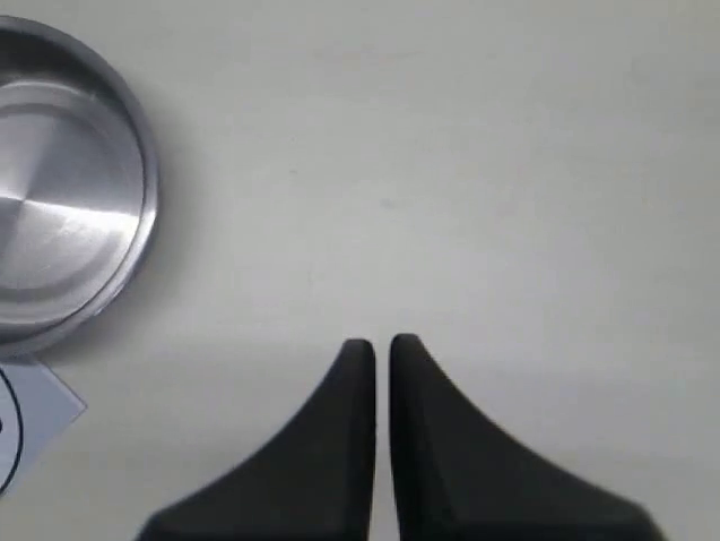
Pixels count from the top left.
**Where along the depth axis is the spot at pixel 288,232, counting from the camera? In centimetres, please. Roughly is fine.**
33

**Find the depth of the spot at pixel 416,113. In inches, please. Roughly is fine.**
13

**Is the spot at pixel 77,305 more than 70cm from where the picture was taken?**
no

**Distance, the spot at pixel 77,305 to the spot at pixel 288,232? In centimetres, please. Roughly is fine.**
13

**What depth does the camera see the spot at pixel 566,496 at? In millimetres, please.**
60

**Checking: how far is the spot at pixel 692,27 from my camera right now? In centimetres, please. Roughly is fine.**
35

